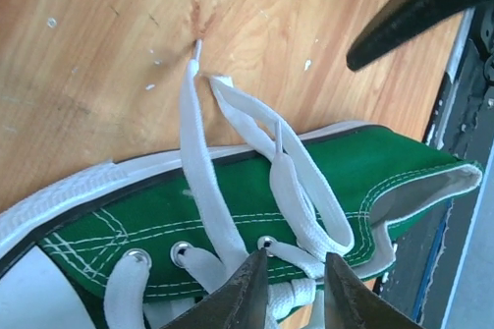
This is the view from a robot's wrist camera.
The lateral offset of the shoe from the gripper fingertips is 0.06 meters to the left.
